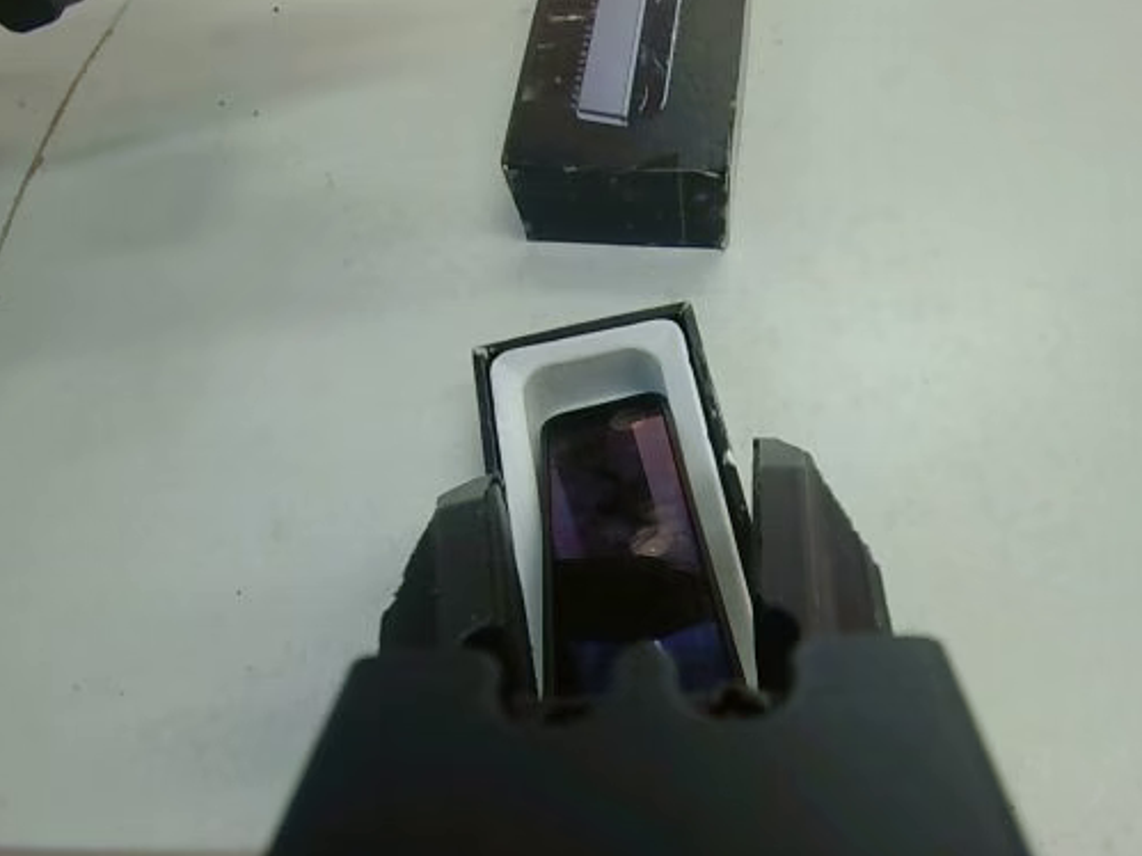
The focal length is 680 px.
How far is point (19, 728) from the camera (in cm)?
14.4
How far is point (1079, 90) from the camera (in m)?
0.185
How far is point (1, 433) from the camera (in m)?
0.169
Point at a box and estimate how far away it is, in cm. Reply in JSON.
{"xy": [623, 124], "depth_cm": 15.7}
